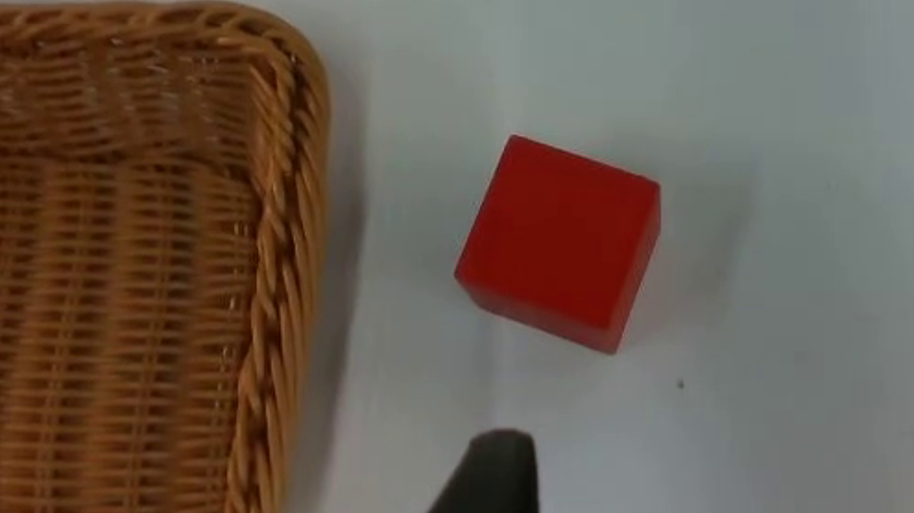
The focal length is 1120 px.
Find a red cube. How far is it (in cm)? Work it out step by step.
Pixel: (556, 255)
Endpoints: (530, 326), (590, 159)
Apparent size = sqrt((590 - 530)^2 + (326 - 159)^2) = 177 px
Real size ≈ 5.7 cm
Depth = focal length * real size / apparent size = 1120 * 5.7 / 177 = 36.1 cm
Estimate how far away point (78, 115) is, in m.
0.376
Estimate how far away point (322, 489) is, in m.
0.364
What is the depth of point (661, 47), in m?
0.406
